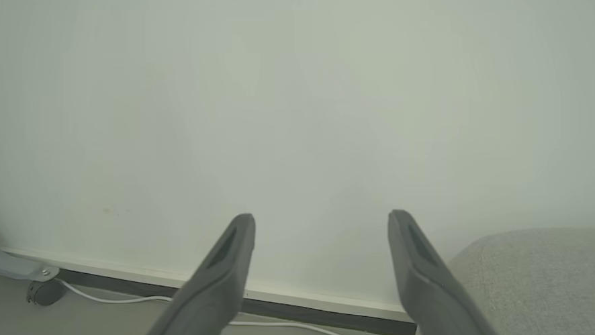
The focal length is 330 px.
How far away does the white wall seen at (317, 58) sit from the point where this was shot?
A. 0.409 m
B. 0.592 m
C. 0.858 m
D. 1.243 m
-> A.
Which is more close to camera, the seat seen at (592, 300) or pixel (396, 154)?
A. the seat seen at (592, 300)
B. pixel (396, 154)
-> A.
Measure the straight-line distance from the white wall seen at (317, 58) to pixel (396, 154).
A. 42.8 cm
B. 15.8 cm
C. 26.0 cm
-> B.
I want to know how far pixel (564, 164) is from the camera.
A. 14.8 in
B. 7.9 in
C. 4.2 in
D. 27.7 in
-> A.
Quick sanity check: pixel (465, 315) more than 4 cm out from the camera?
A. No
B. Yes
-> B.
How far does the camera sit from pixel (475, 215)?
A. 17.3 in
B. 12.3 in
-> A.
